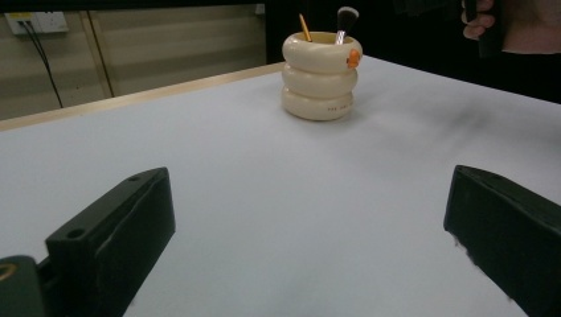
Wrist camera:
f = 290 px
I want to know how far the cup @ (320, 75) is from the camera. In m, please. approximately 0.351 metres
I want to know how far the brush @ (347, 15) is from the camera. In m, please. approximately 0.368 metres
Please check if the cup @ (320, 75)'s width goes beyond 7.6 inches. no
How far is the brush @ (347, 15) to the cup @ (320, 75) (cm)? approximately 9.3 centimetres
